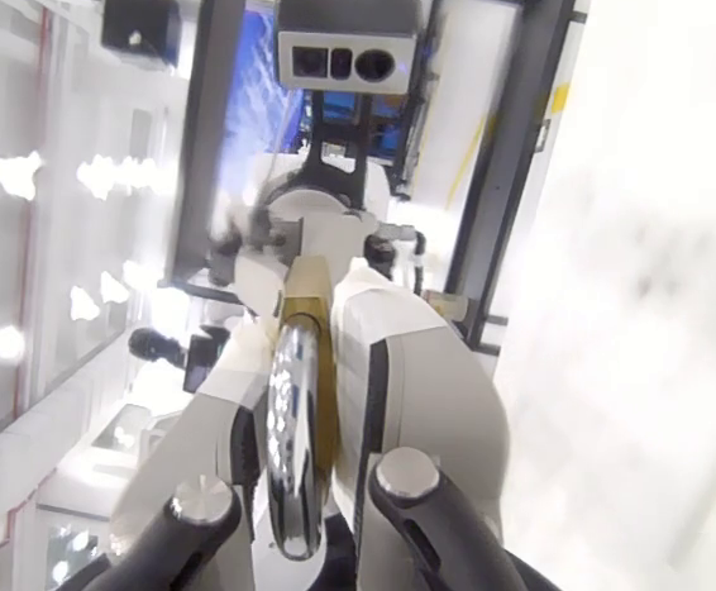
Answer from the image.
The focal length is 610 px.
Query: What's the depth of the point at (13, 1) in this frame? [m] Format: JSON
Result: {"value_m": 4.1}
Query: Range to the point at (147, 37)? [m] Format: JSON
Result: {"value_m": 3.4}
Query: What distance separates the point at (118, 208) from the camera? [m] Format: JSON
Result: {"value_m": 5.6}
